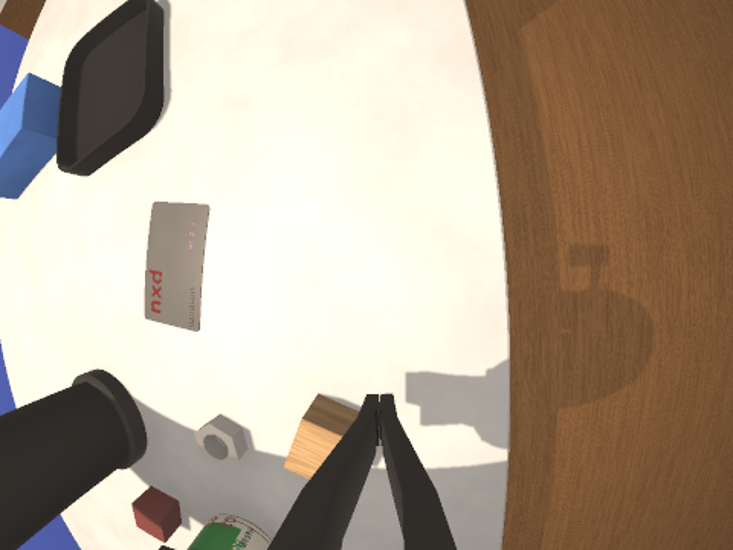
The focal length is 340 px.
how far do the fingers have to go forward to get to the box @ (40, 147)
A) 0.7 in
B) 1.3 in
B

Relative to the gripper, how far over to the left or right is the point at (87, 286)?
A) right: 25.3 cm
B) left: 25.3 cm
B

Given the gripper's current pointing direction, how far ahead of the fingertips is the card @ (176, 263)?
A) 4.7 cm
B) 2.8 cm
A

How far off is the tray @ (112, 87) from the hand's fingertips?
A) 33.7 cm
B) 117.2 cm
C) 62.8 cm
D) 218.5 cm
A

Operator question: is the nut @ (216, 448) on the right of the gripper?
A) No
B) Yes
A

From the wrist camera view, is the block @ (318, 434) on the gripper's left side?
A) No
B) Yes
B

